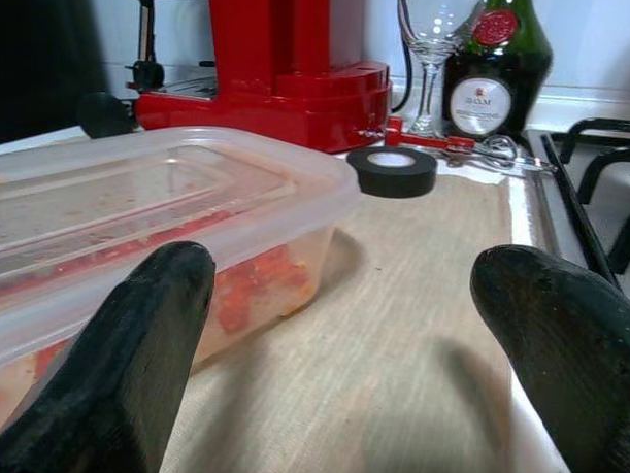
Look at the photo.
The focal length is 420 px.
Tell me how far it is between point (x=365, y=256) and the dark green bottle at pixel (x=493, y=61). Reply in plain English.
Answer: Straight line: 10.5 inches.
For the dark green bottle at pixel (x=493, y=61) and point (x=395, y=99), which is farther from the camera? Reply in plain English.
Answer: Point (x=395, y=99) is the more distant one.
Depth estimate for point (x=365, y=256), please. Reply in plain English.
Answer: Close to 8.8 inches.
Which has the lower depth value, point (x=347, y=104) or point (x=178, y=347)? Reply in plain English.
Answer: It looks like point (x=178, y=347) is nearer.
Nearer to camera: point (x=177, y=18), or point (x=40, y=344)? Reply in plain English.
Answer: Point (x=40, y=344) is closer to the camera.
How far into the scene is point (x=380, y=218), counting from the camera? Reply in plain English.
Answer: It's about 10.5 inches away.
